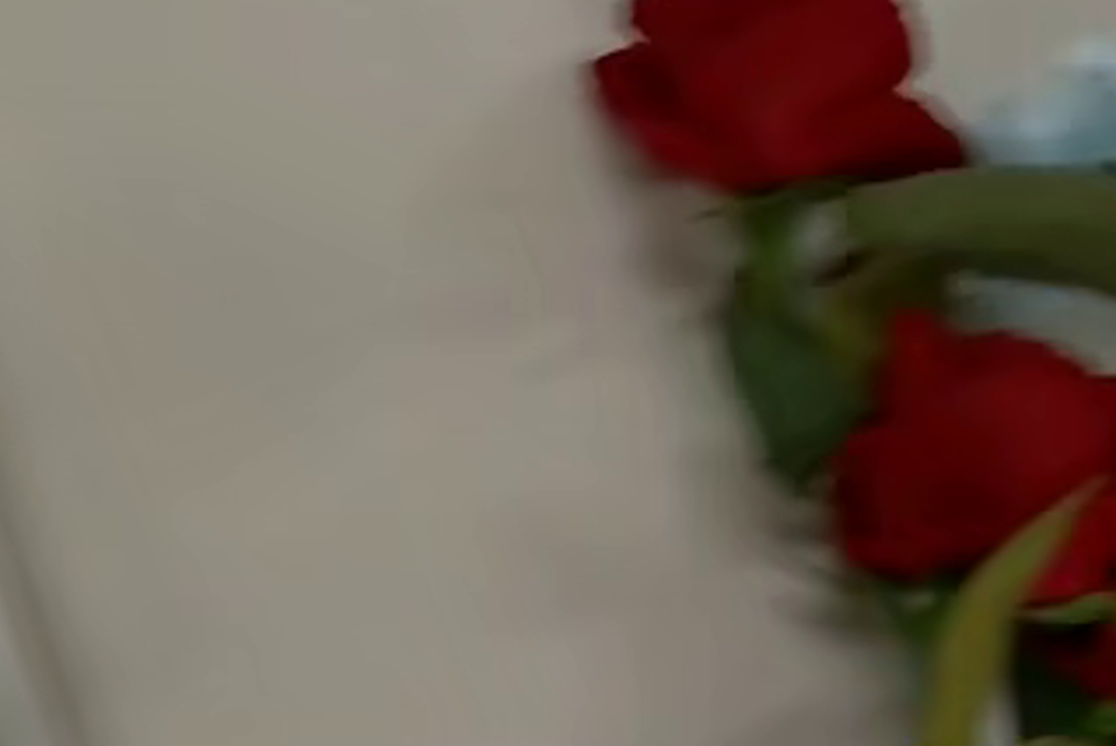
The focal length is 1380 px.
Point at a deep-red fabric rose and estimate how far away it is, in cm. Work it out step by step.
Position in the image: (953, 453)
Edge pixels: (935, 576), (1034, 341)
Apparent size = √((1034 - 935)² + (576 - 341)²) = 255 px
Real size ≈ 6.1 cm
Distance = focal length · real size / apparent size = 1380 · 6.1 / 255 = 33.0 cm
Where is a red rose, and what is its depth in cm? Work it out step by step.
Position in the image: (795, 57)
Edge pixels: (618, 128), (907, 32)
Apparent size = √((907 - 618)² + (128 - 32)²) = 305 px
Real size ≈ 7.3 cm
Distance = focal length · real size / apparent size = 1380 · 7.3 / 305 = 33.0 cm
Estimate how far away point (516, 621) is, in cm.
33.7
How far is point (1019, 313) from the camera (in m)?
0.404
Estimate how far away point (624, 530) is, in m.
0.351
